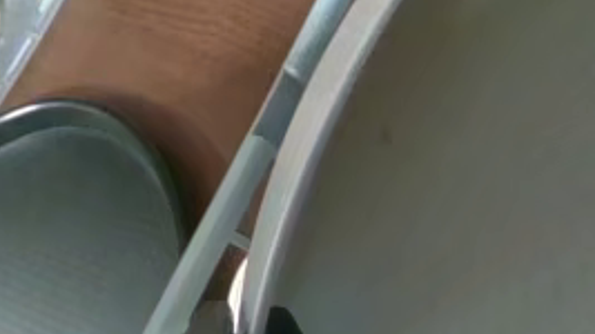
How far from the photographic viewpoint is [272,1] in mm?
475

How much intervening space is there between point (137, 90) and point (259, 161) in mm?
244

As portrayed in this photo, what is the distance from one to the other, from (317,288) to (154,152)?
0.355m

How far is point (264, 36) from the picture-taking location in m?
0.467

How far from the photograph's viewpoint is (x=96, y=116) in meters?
0.489

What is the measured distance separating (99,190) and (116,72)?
0.330ft

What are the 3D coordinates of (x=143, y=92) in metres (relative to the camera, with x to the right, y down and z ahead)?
(-0.110, -0.053, 0.507)

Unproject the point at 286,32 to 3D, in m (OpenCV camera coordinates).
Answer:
(-0.008, -0.087, 0.458)

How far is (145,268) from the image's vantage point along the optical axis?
433 mm

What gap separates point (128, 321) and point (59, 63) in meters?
0.250

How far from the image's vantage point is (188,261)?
28.8cm

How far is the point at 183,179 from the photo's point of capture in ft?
1.485

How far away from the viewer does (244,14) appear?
19.08 inches

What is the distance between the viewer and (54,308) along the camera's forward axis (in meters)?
0.460

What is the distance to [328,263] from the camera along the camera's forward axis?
0.110m

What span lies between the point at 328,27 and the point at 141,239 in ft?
0.668

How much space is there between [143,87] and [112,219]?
0.101m

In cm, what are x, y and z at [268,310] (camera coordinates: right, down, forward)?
(-0.4, 1.7, 9.0)
